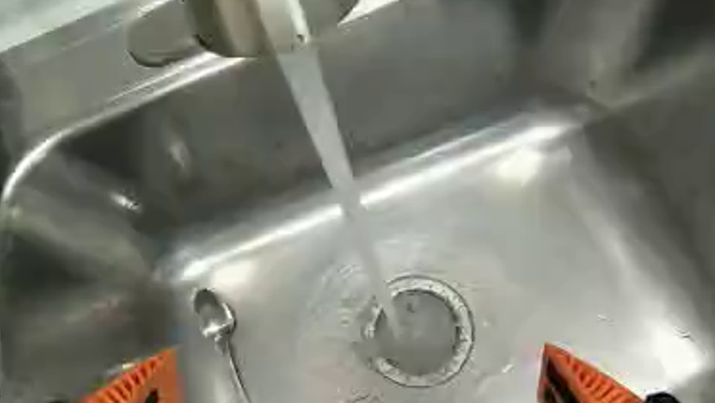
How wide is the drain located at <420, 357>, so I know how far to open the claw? 10.7 cm
